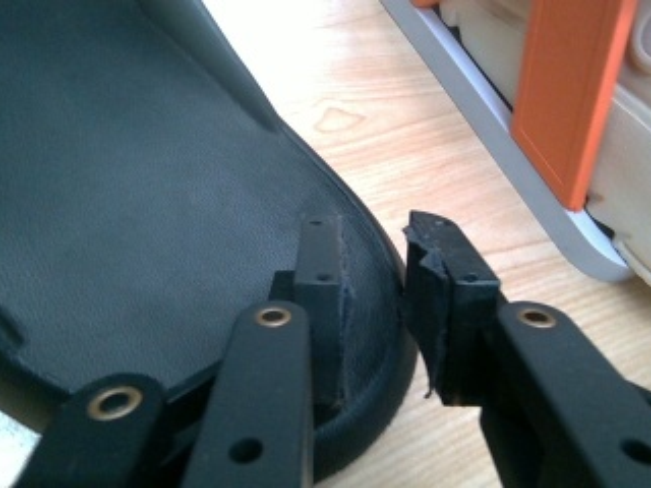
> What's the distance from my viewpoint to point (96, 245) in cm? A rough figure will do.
10
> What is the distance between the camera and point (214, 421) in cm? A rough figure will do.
5
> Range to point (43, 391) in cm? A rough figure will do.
8
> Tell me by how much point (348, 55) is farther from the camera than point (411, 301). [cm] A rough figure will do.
9
